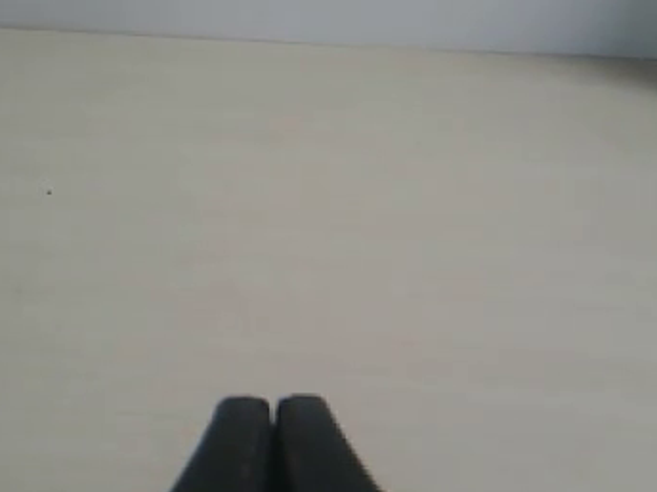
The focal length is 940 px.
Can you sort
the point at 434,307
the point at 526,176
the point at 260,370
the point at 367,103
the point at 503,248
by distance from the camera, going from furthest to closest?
the point at 367,103, the point at 526,176, the point at 503,248, the point at 434,307, the point at 260,370

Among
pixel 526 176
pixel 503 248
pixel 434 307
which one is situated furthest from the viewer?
pixel 526 176

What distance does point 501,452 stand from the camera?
1.194 feet

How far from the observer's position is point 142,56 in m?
0.625

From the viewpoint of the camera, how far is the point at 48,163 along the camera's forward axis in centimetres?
50.7

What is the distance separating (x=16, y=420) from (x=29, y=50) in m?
0.342

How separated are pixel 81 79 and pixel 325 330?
0.917 feet

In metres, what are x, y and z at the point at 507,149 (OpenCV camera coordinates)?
(0.104, -0.057, 0.557)

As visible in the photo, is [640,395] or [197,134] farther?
[197,134]

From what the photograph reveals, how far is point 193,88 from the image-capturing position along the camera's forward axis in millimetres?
591

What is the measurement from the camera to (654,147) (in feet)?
1.879

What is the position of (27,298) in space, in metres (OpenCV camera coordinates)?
(-0.134, 0.023, 0.413)

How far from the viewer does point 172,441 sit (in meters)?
0.354

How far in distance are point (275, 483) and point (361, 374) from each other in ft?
0.974

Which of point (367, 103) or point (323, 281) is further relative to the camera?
point (367, 103)

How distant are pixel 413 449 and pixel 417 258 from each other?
12.3cm

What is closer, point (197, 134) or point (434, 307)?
point (434, 307)

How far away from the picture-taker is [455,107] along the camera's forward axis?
59.8 centimetres

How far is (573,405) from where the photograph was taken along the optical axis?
388 millimetres

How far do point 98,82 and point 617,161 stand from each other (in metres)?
0.320

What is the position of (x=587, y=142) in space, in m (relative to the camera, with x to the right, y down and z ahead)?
(0.154, -0.063, 0.573)

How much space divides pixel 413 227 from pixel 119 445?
0.198 m

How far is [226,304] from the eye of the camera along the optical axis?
16.62 inches
